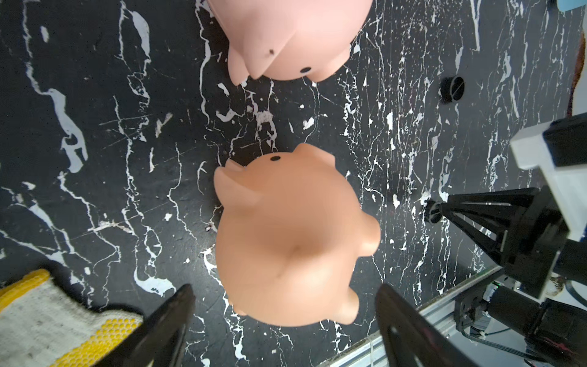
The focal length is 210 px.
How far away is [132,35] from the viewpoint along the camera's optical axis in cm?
14.5

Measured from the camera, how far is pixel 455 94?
0.281 m

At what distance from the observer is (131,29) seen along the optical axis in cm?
14.4

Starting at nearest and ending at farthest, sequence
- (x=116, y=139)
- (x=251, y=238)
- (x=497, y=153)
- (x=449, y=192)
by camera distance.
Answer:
1. (x=251, y=238)
2. (x=116, y=139)
3. (x=449, y=192)
4. (x=497, y=153)

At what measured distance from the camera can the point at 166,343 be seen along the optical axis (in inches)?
2.89

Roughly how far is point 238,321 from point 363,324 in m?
0.188

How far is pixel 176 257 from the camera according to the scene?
182 millimetres

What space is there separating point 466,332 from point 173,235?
55.8 centimetres

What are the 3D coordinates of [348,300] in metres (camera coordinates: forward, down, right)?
(0.133, 0.073, 0.040)

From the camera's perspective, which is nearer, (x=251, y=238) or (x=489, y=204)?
(x=251, y=238)

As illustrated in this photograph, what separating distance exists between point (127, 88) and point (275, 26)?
0.394ft

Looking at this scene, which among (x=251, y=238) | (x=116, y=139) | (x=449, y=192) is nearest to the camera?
(x=251, y=238)

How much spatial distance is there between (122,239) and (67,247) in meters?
0.033

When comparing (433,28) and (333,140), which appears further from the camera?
(433,28)

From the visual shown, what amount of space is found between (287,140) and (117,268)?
176mm

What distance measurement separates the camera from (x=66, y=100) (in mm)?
138

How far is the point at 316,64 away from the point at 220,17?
2.46 inches

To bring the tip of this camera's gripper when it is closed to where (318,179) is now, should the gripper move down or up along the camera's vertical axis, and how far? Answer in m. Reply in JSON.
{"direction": "up", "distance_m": 0.051}

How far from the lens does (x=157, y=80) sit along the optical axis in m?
0.155

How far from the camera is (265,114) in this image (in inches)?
7.50

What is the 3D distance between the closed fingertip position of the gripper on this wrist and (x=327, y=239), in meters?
0.035

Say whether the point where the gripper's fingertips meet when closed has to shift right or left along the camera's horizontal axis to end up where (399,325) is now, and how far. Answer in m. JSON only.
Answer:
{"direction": "right", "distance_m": 0.043}

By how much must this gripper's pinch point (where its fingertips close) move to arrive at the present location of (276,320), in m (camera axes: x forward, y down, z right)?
(0.025, 0.027, -0.006)

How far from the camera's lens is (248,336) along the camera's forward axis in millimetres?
224

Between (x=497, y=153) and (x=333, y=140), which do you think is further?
(x=497, y=153)

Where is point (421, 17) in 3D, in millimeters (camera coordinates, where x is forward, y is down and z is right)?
(241, -179, 159)

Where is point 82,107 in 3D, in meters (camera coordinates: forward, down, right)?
(0.141, -0.047, -0.141)
